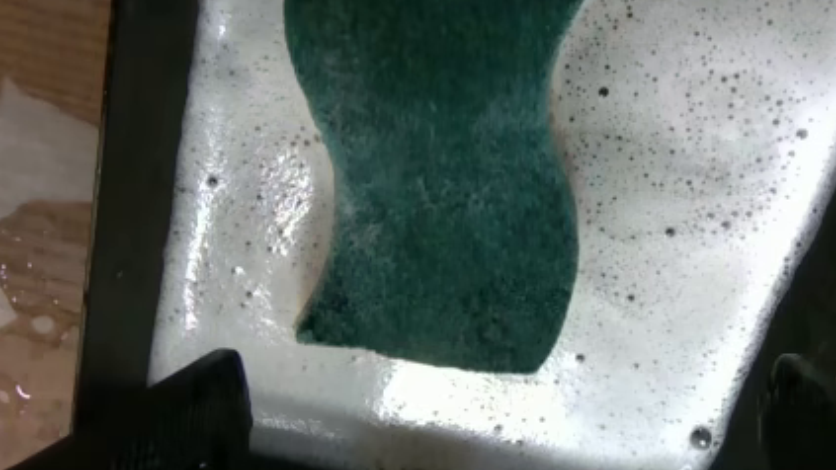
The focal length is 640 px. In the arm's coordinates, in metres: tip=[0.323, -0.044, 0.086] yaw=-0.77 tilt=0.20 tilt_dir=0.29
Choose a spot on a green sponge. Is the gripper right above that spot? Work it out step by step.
Green sponge: at (445, 143)
Where the gripper would land: (474, 198)
Gap right in the image ≈ -0.008 m
Gap up in the image ≈ 0.016 m
Image right, in the arm's axes = (cos(yaw), sin(yaw)) = (cos(-0.77), sin(-0.77)) = (0.718, -0.696)
Image up, in the arm's axes = (-sin(yaw), cos(yaw)) = (0.696, 0.718)
Move = gap right × image right + gap up × image up = -0.008 × (0.718, -0.696) + 0.016 × (0.696, 0.718) = (0.005, 0.017) m
Target = tip + move = (0.323, -0.044) + (0.005, 0.017) = (0.328, -0.027) m
Distance to move = √(0.005² + 0.017²) = 0.018 m
Lined up (within 0.02 m)? 0.018 < 0.02, so yes
